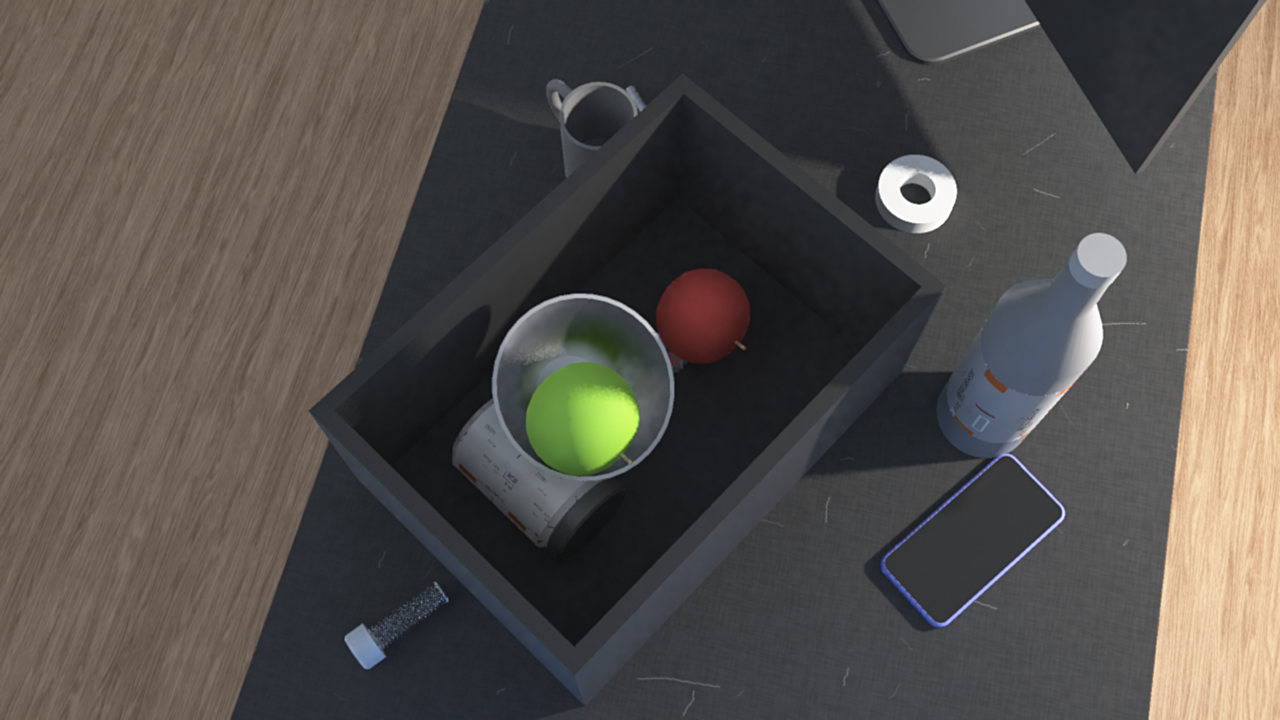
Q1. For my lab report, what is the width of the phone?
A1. approximately 70 millimetres

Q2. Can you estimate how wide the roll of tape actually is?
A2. approximately 66 millimetres

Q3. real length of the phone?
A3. approximately 145 millimetres

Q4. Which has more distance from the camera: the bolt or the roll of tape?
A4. the roll of tape

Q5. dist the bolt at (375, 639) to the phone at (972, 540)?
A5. approximately 472 millimetres

